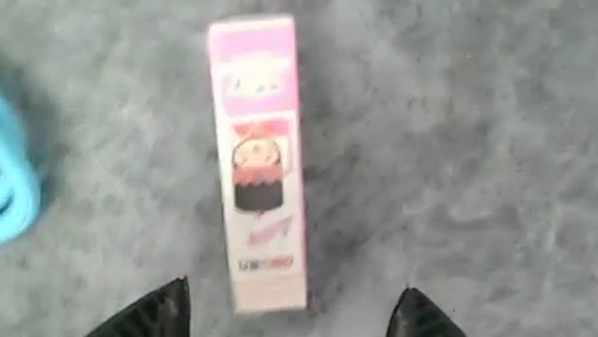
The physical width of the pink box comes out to 16 mm.
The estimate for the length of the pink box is 62 mm.
